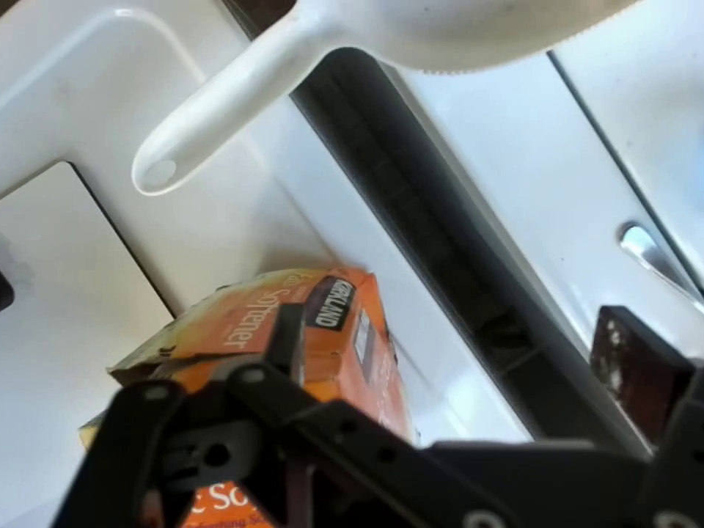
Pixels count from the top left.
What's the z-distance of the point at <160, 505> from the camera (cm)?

Depth: 8.7 cm.

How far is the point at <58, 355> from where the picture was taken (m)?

Estimated at 0.391 m.

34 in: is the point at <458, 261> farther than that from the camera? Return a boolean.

False

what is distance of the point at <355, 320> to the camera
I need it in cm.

Roughly 27.5 cm from the viewpoint.

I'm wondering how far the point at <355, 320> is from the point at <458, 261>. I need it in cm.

I get 13.1 cm.

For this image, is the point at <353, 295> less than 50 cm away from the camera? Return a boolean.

True

